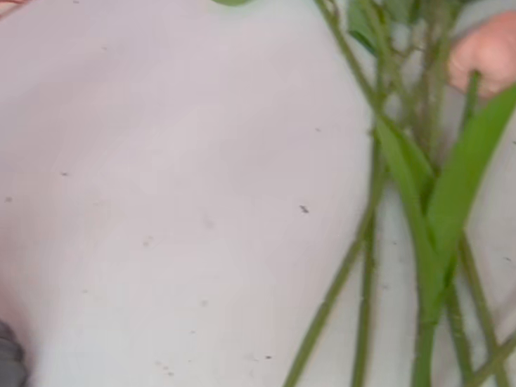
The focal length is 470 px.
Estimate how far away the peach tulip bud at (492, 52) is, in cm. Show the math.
Actual size ~ 3.2 cm
Edges: (475, 28), (513, 83)
Size in the image = sqrt((513 - 475)**2 + (83 - 28)**2) = 67 px
Depth = focal length * actual size / size in the image = 470 * 3.2 / 67 = 22.4 cm
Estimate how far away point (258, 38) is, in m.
0.339
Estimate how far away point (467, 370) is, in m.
0.211
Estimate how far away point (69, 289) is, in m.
0.332
